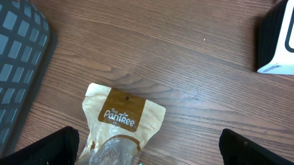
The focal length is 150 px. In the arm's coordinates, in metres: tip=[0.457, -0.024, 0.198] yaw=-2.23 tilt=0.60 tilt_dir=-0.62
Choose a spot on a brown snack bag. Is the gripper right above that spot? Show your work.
Brown snack bag: at (121, 119)
Going straight down, the gripper lands at: (149, 115)
Gap right in the image ≈ -0.046 m
Gap up in the image ≈ -0.006 m
Image right, in the arm's axes = (cos(yaw), sin(yaw)) = (cos(-2.23), sin(-2.23)) = (-0.612, -0.790)
Image up, in the arm's axes = (-sin(yaw), cos(yaw)) = (0.790, -0.612)
Move = gap right · image right + gap up · image up = -0.046 · (-0.612, -0.790) + (-0.006) · (0.790, -0.612) = (0.023, 0.040) m
Goal = tip + move = (0.457, -0.024) + (0.023, 0.040) = (0.480, 0.016) m
Distance to move = √(0.023² + 0.040²) = 0.046 m
Lined up (within 0.02 m)? 0.046 ≥ 0.02, so no
